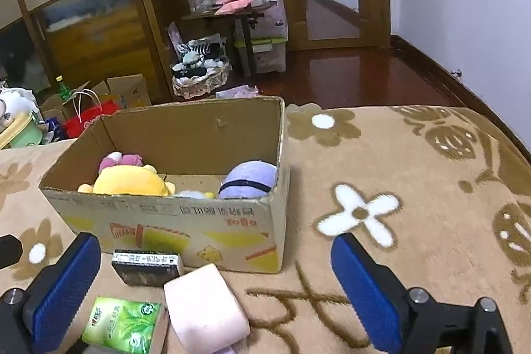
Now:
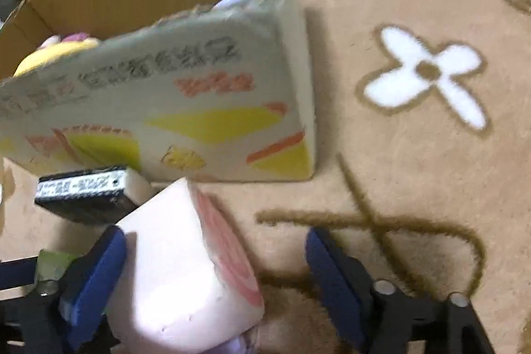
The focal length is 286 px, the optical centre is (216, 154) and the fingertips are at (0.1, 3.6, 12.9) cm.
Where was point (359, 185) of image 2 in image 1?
[306, 278]
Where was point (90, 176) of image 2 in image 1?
[154, 255]
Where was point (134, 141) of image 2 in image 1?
[187, 240]
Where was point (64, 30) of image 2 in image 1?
[124, 150]
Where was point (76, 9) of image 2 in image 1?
[138, 138]
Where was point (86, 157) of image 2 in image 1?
[146, 243]
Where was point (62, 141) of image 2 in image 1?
[138, 231]
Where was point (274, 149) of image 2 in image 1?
[261, 253]
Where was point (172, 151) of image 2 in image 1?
[207, 249]
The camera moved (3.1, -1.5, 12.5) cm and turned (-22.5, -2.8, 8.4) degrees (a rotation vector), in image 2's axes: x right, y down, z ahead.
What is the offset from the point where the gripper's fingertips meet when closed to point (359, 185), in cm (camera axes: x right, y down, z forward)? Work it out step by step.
Same point in image 1: (306, 278)
Lens distortion: too large to triangulate
Estimated depth ≈ 13.5 cm
Right of the camera ≈ 7.5 cm
Down from the camera ≈ 1.6 cm
From the fingertips = (right, down, depth) - fingertips = (7.5, 1.6, 13.5) - (0.1, 3.6, 12.9) = (7.4, -2.0, 0.6) cm
Between the fingers? no
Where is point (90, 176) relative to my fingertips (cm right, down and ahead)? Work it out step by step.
Same point in image 1: (154, 255)
Lens distortion: too large to triangulate
Estimated depth ≈ 14.3 cm
Right of the camera ≈ -6.8 cm
Down from the camera ≈ 1.2 cm
From the fingertips = (right, down, depth) - fingertips = (-6.8, 1.2, 14.3) - (0.1, 3.6, 12.9) = (-6.9, -2.4, 1.4) cm
Between the fingers? no
